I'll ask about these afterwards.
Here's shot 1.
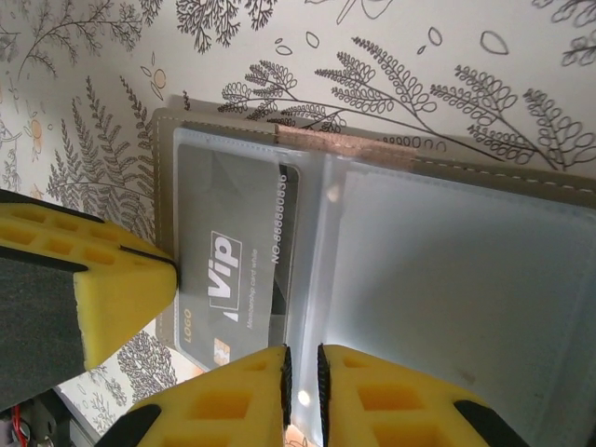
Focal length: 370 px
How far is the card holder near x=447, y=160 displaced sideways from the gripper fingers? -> Right 3.5cm
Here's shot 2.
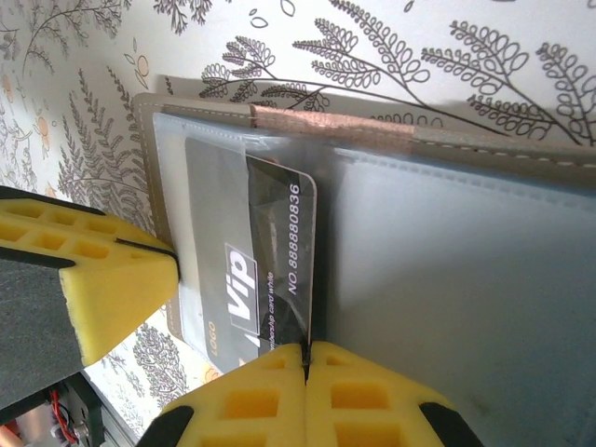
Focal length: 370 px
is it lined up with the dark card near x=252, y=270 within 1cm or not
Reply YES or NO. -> NO
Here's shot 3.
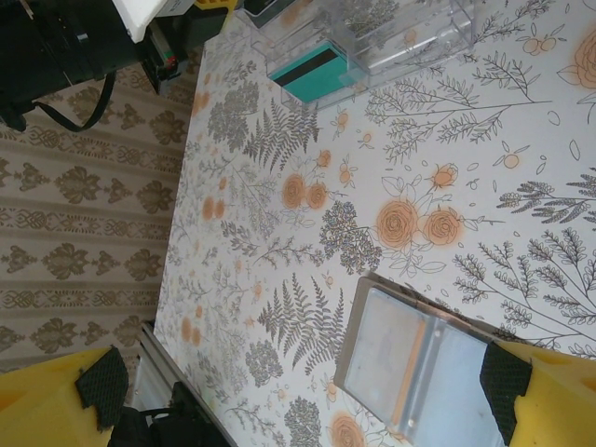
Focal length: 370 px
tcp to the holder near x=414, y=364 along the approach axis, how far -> 12.8cm
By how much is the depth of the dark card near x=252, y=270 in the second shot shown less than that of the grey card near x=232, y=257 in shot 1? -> 2.3cm
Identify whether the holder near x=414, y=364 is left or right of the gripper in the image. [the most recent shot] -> Right
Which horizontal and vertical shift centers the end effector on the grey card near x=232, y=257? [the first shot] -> Left 2.4cm, up 0.9cm
